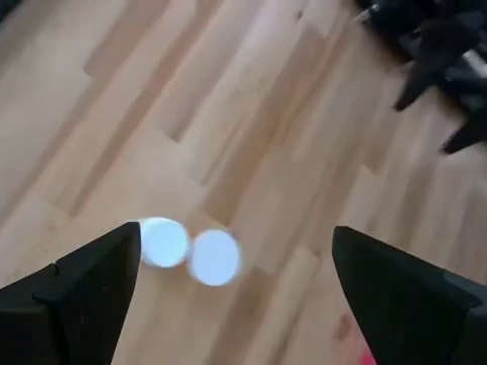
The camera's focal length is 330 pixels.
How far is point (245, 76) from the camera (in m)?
0.38
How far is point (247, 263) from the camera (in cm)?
35.2
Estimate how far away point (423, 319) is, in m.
0.07
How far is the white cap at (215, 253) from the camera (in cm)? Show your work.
Real size ≈ 4.4 cm
Opposite edges: (215, 230), (215, 285)
Apparent size = 285 - 230 = 55 px
Distance = focal length * real size / apparent size = 330 * 4.4 / 55 = 26.4 cm
